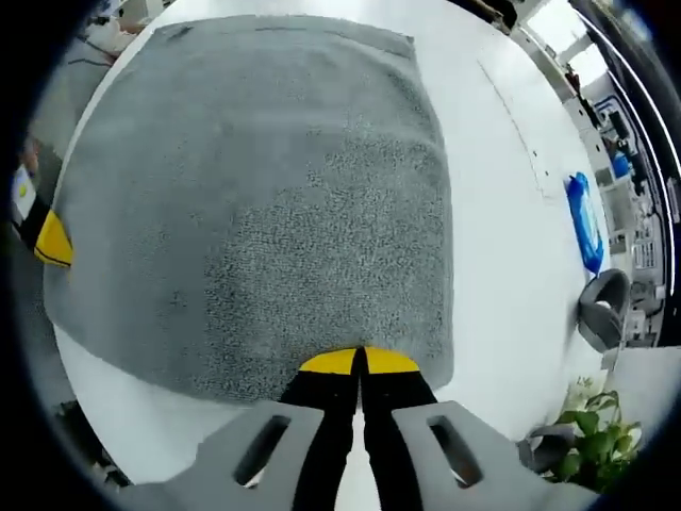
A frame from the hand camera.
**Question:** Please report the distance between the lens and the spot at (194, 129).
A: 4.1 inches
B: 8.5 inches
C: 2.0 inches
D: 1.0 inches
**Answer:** A

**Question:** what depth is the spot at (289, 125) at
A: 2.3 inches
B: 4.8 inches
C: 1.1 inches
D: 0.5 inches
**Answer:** B

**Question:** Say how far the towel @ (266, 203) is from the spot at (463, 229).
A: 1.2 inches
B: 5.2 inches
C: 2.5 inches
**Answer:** B

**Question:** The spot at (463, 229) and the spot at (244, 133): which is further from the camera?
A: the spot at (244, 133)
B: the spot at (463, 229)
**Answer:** B

